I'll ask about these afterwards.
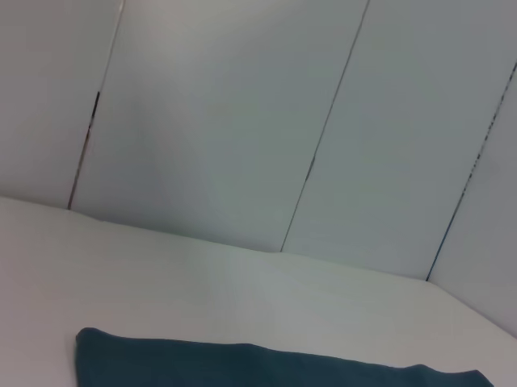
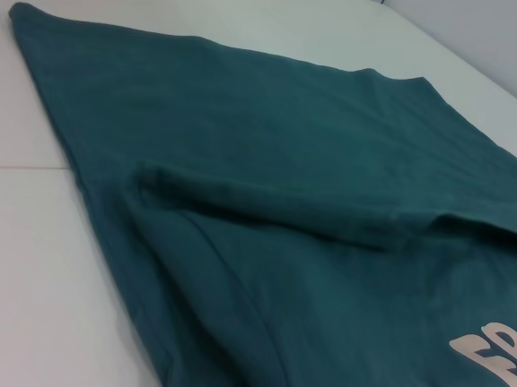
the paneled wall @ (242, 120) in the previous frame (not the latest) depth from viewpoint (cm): 84.8
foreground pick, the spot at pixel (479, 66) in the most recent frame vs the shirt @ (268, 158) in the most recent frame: shirt @ (268, 158) in the most recent frame
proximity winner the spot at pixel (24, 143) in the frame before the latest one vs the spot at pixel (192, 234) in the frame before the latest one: spot at pixel (24, 143) in the frame before the latest one
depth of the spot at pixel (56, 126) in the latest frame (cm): 35.3
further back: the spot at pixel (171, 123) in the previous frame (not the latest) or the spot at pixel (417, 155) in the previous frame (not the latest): spot at pixel (417, 155) in the previous frame (not the latest)
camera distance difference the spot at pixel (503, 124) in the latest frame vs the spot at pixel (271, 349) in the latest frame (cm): 48.6
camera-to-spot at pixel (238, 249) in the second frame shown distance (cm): 31.8
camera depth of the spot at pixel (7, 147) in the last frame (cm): 32.1
